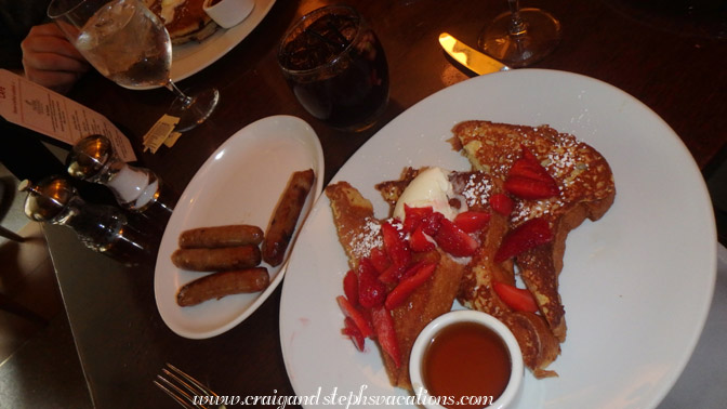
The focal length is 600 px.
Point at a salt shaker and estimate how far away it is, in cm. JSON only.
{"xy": [87, 220], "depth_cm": 54.3}
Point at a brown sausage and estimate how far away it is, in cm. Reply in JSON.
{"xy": [287, 216], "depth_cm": 45.9}
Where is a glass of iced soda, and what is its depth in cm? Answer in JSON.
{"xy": [336, 67], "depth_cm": 42.6}
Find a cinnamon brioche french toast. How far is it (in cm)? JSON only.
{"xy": [471, 240], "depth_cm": 38.1}
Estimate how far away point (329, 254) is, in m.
0.424
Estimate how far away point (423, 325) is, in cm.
37.3
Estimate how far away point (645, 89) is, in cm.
41.4
